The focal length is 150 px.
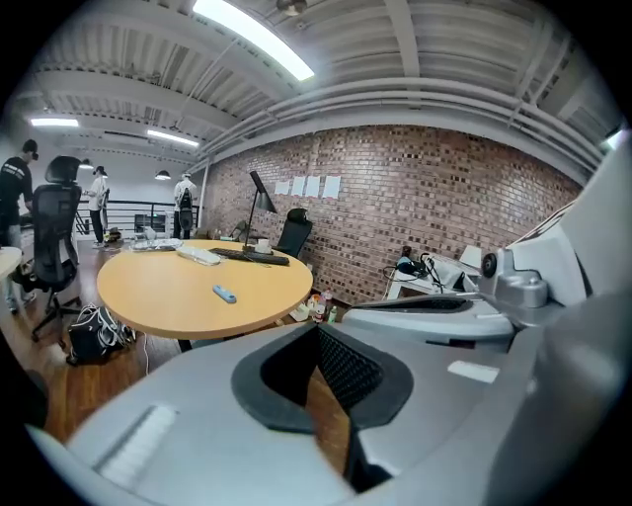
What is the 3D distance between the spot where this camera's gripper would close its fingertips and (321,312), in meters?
1.51

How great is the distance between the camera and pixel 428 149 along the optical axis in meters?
1.22

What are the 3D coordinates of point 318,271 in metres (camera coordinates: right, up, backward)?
(0.037, -0.278, -2.012)

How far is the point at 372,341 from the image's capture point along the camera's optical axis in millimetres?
78

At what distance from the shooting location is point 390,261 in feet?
5.05

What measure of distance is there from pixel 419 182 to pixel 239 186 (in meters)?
3.27

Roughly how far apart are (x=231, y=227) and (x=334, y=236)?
252.2 cm

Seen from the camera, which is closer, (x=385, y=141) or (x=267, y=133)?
(x=385, y=141)

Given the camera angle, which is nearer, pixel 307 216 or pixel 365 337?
pixel 365 337

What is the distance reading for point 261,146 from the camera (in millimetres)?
2535

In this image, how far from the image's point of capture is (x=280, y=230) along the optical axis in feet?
7.66

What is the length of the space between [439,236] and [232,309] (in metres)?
1.77

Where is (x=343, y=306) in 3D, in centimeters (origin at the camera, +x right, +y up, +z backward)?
(35.7, -72.9, -185.3)

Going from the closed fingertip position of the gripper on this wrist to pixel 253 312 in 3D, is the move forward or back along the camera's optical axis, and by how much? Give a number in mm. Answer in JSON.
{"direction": "forward", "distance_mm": 248}

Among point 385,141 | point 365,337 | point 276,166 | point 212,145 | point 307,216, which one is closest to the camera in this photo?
point 365,337

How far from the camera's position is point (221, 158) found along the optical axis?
3395 mm

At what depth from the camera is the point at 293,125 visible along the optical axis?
209.9cm

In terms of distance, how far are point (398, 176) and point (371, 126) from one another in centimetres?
79.4

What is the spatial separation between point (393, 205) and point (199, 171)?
613.1cm

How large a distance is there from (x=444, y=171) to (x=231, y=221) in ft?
12.57

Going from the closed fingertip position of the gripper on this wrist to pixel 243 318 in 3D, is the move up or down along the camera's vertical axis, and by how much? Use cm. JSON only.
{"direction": "down", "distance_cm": 11.3}

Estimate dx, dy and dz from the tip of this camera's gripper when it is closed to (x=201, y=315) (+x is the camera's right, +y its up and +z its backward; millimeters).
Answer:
(-279, -101, -178)

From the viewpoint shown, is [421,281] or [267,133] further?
[267,133]

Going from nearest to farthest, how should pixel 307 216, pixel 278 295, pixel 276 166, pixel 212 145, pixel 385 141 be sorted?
pixel 278 295 < pixel 385 141 < pixel 307 216 < pixel 276 166 < pixel 212 145

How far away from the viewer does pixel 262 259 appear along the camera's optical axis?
2.485 feet

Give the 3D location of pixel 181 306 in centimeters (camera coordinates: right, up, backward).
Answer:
(-34.1, -14.2, -28.9)

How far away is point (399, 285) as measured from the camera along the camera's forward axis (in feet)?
3.26
